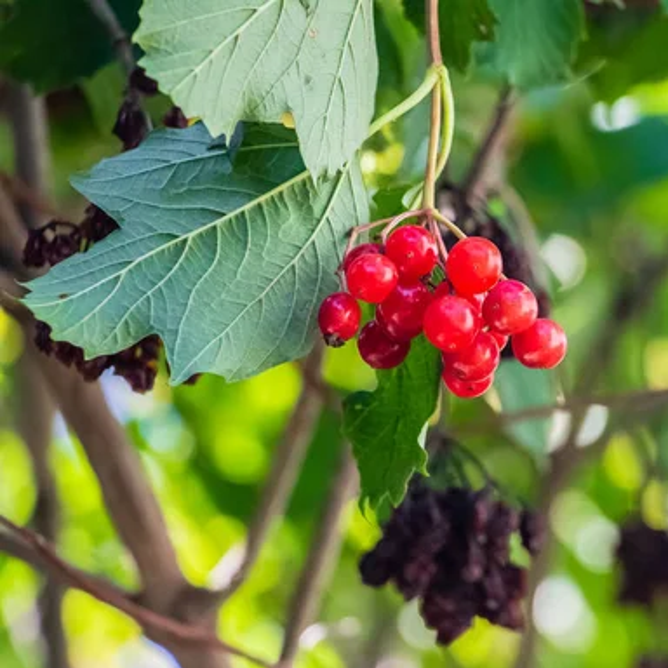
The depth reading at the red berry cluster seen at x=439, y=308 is 13.5 in.
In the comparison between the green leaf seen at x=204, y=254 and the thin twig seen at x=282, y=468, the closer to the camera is the green leaf.
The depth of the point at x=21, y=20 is 17.3 in.
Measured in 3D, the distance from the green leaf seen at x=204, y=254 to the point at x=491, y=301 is 2.3 in.
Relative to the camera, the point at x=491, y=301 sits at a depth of 13.8 in.
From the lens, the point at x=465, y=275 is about 13.6 in away.
